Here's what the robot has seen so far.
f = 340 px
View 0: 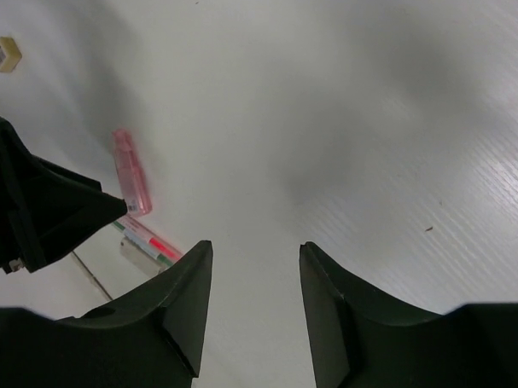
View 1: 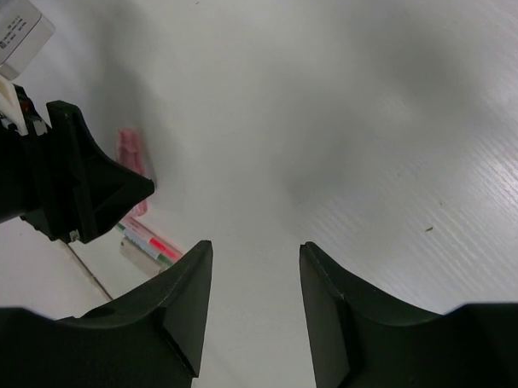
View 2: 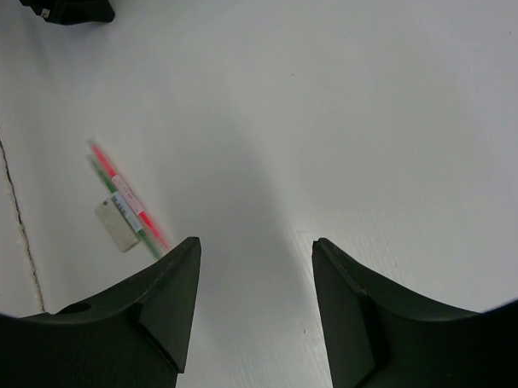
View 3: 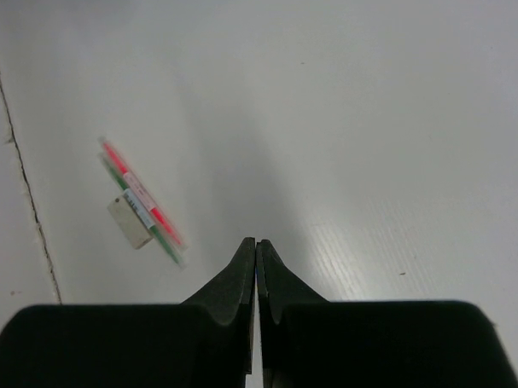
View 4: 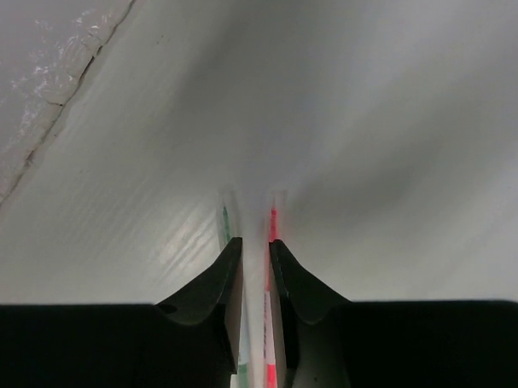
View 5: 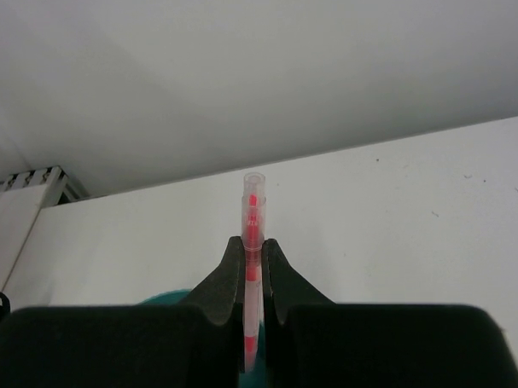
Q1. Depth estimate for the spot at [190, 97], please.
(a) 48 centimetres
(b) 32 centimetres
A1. a

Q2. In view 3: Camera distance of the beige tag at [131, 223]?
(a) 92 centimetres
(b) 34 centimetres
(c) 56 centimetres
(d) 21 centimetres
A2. b

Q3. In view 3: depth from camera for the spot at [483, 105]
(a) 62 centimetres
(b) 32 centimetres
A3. b

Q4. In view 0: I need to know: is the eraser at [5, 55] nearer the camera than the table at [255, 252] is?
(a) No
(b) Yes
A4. a

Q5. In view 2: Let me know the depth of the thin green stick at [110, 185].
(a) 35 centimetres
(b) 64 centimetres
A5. a

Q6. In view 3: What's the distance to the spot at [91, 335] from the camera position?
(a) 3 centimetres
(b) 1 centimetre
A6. a

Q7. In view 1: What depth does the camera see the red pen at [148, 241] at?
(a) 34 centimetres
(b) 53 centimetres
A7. a

